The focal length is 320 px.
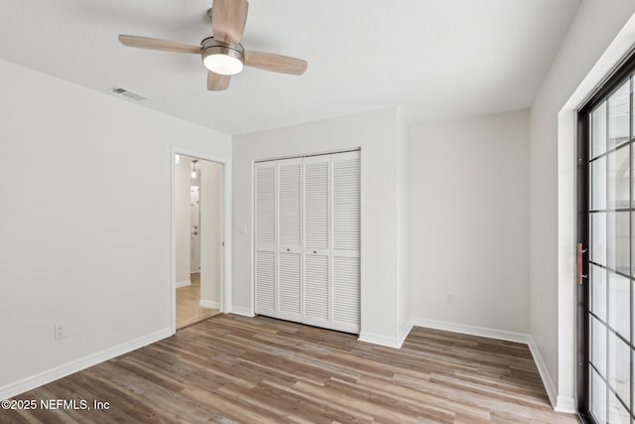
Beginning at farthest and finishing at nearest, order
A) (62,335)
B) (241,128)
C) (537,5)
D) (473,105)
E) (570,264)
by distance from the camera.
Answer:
1. (241,128)
2. (473,105)
3. (62,335)
4. (570,264)
5. (537,5)

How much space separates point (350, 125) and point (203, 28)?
6.16ft

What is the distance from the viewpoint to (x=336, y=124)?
11.6 feet

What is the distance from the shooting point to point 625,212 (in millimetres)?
1565

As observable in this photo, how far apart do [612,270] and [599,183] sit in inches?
20.3

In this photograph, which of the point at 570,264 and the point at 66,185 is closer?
the point at 570,264

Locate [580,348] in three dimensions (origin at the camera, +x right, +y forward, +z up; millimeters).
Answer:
(1688, 2045, -871)

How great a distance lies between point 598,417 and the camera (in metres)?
1.89

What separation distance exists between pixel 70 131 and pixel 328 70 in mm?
2214

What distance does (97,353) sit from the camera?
2.84 meters

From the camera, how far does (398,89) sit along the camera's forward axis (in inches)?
111

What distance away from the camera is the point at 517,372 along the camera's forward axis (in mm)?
2666

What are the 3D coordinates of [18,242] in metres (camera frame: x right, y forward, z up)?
(-2.23, 2.38, -0.23)

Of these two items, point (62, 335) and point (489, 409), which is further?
point (62, 335)

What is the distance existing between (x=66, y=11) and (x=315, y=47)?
140 cm

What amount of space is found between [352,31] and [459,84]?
126 centimetres

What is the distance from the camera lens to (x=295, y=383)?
2492mm

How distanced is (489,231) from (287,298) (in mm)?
2455

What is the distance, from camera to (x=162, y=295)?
342cm

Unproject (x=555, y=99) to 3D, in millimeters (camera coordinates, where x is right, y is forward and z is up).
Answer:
(1664, 2234, 785)

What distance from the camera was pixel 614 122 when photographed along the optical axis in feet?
5.52

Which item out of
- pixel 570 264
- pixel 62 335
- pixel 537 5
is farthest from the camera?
pixel 62 335

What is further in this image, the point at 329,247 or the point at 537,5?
the point at 329,247
